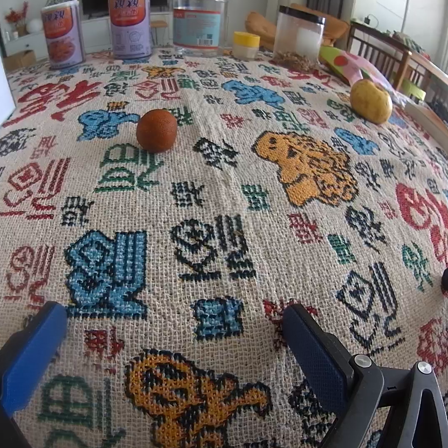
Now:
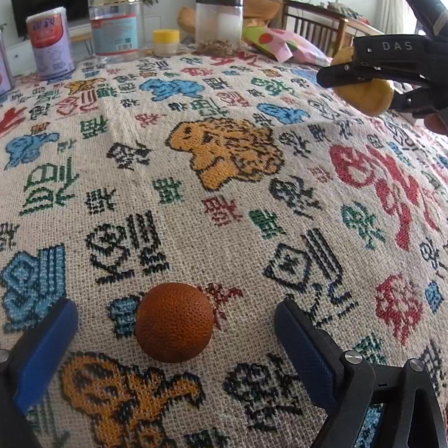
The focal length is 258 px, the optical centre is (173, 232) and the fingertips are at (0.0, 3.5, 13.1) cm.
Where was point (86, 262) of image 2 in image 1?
[170, 255]
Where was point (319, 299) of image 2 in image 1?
[376, 330]
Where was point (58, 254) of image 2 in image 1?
[139, 241]
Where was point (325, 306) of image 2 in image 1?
[380, 337]
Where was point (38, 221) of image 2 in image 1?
[117, 202]
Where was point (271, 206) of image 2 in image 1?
[346, 233]
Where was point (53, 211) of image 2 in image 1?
[134, 194]
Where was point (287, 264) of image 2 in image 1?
[356, 291]
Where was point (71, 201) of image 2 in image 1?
[155, 188]
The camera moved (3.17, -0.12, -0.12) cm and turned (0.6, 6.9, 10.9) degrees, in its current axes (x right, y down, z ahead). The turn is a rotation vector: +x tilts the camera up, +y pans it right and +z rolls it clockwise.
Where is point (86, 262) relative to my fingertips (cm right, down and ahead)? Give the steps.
Same point in image 1: (170, 255)
Lens distortion: small
With the camera's turn undone = (170, 255) rotated by (-0.6, -6.9, -10.9) degrees = (144, 261)
Parallax in x = 144 − 86 = 58 px
Pixels from centre = 144 − 173 = -29 px
Depth = (focal length × move right − pixels from centre × move ahead) / parallax = (258 × 3.17 − (-29) × (-0.12)) / 58 = (817.86 − 3.48) / 58 = 814.38 / 58 = 14.0 cm
Right of the camera ≈ -5.0 cm
Down from the camera ≈ 1.7 cm
Offset = (right, down, depth) − fingertips = (-5.0, 1.7, 14.0) − (0.0, 3.5, 13.1) = (-5.0, -1.8, 0.9) cm
Between the fingers? no
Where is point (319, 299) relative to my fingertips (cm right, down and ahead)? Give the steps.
Same point in image 1: (376, 330)
Lens distortion: too large to triangulate
Estimated depth ≈ 11.6 cm
Right of the camera ≈ 7.6 cm
Down from the camera ≈ 3.5 cm
Offset = (right, down, depth) − fingertips = (7.6, 3.5, 11.6) − (0.0, 3.5, 13.1) = (7.6, 0.0, -1.5) cm
Between the fingers? no
